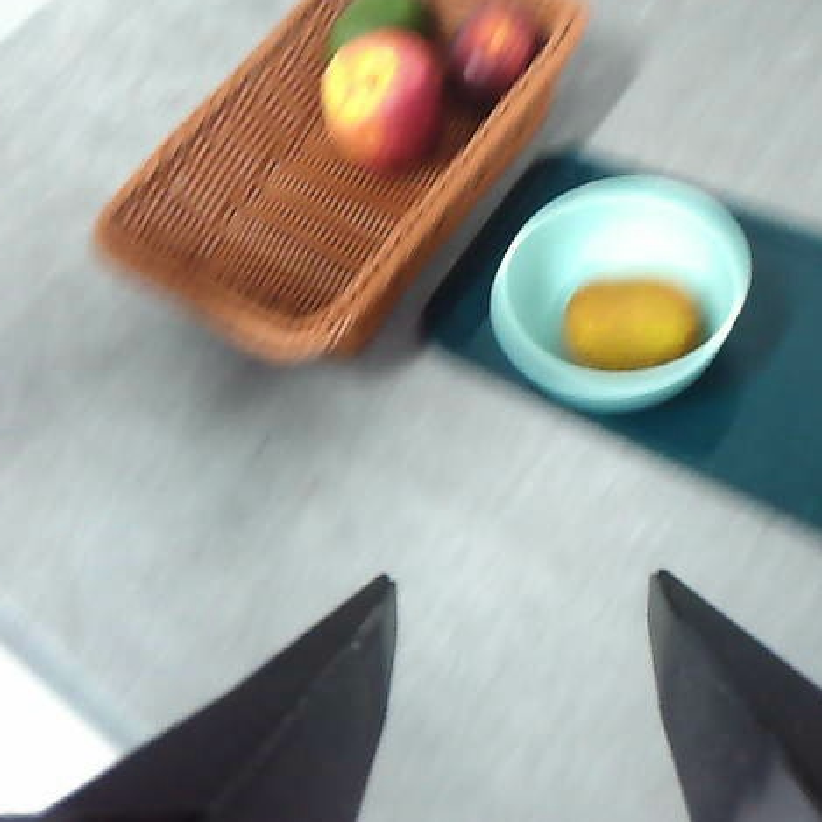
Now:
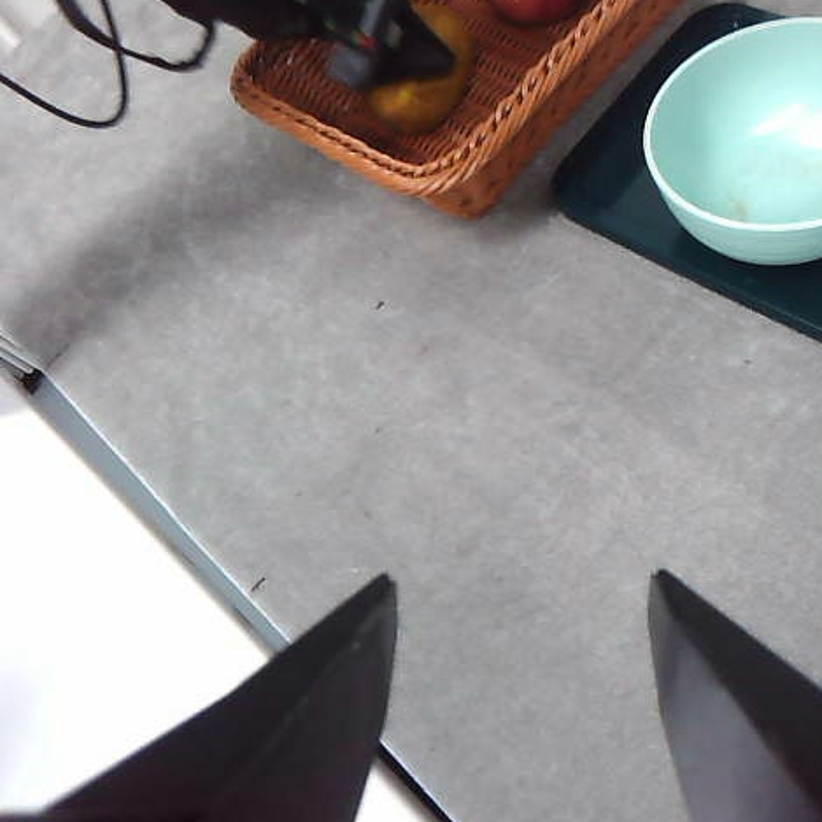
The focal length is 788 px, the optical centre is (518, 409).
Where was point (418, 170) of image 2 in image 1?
[294, 324]
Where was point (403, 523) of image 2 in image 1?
hidden
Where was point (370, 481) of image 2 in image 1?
[268, 625]
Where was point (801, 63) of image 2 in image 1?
[633, 218]
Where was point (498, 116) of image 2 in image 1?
[368, 271]
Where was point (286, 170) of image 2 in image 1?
[158, 307]
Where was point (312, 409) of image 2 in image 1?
[204, 555]
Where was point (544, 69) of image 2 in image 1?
[408, 225]
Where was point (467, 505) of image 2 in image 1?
hidden
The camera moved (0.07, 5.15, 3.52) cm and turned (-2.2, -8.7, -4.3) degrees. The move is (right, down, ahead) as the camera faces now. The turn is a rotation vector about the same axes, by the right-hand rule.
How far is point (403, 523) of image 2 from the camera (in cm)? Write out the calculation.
In image 1: hidden, so can't triangulate
Depth: about 36.9 cm
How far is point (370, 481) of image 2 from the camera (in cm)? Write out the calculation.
In image 1: (268, 625)
Lens distortion: small
Corrected for the turn = (268, 625) rotated by (2.2, 8.7, 4.3) degrees = (383, 572)
Disparity in y = 572 - 481 = 91 px
Pixels from centre = 572 - 409 = 163 px
Depth = (focal length * move down - pixels from centre * move ahead) / disparity = (788 * 5.15 - 163 * 3.52) / 91 = (4058.2 - 573.76) / 91 = 3484.44 / 91 = 38.3 cm
